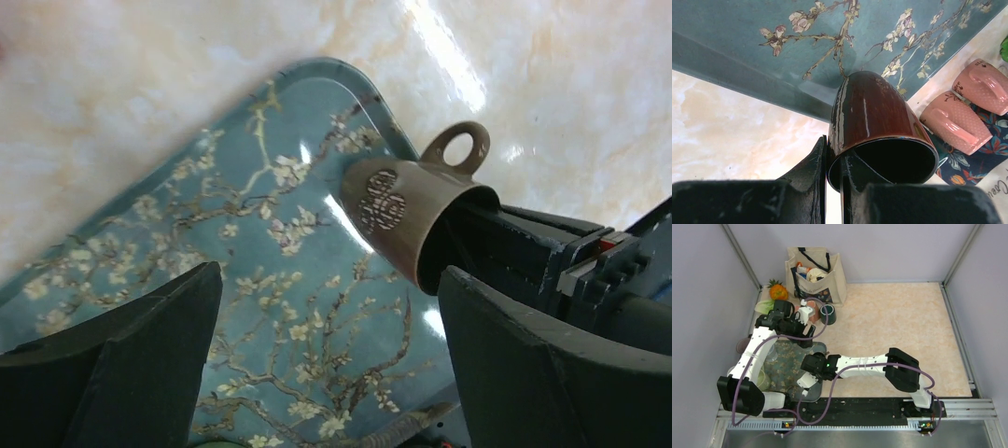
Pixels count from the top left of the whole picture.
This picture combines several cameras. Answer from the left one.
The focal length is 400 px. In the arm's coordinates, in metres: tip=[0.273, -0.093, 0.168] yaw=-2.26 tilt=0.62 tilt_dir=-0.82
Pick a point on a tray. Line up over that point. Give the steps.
Tray: pixel (204, 233)
Where the gripper would land: (307, 198)
Gap right in the image ≈ -0.075 m
Gap up in the image ≈ -0.024 m
Image right, in the arm's axes = (cos(yaw), sin(yaw)) = (cos(-2.26), sin(-2.26)) = (-0.636, -0.772)
Image up, in the arm's axes = (-sin(yaw), cos(yaw)) = (0.772, -0.636)
Move = gap right × image right + gap up × image up = -0.075 × (-0.636, -0.772) + (-0.024) × (0.772, -0.636) = (0.029, 0.073) m
Goal = tip + move = (0.273, -0.093) + (0.029, 0.073) = (0.302, -0.020) m
Length of the move = √(0.029² + 0.073²) = 0.079 m
Lined up already (within 0.02 m)? 0.079 ≥ 0.02, so no
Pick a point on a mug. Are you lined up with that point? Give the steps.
Mug: pixel (399, 219)
Where the gripper would land: (307, 198)
Gap right in the image ≈ 0.046 m
Gap up in the image ≈ 0.003 m
Image right, in the arm's axes = (cos(yaw), sin(yaw)) = (cos(-2.26), sin(-2.26)) = (-0.636, -0.772)
Image up, in the arm's axes = (-sin(yaw), cos(yaw)) = (0.772, -0.636)
Move = gap right × image right + gap up × image up = 0.046 × (-0.636, -0.772) + 0.003 × (0.772, -0.636) = (-0.027, -0.037) m
Goal = tip + move = (0.273, -0.093) + (-0.027, -0.037) = (0.246, -0.130) m
Length of the move = √((-0.027)² + (-0.037)²) = 0.046 m
Lined up (within 0.02 m)? 0.046 ≥ 0.02, so no
